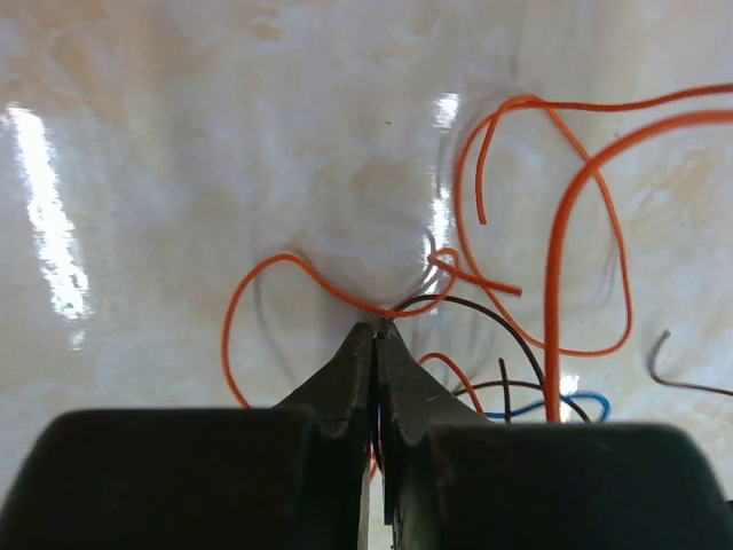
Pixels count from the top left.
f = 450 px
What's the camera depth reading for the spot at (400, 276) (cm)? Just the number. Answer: 14.7
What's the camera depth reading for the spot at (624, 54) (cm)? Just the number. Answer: 13.8
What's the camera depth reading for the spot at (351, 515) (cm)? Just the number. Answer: 6.6
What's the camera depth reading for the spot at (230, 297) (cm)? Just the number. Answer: 13.6
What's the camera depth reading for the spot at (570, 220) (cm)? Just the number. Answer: 15.5
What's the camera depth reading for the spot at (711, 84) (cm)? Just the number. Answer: 14.8
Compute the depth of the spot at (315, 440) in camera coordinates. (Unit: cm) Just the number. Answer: 4.1
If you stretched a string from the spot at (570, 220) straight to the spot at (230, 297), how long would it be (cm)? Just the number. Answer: 11.6
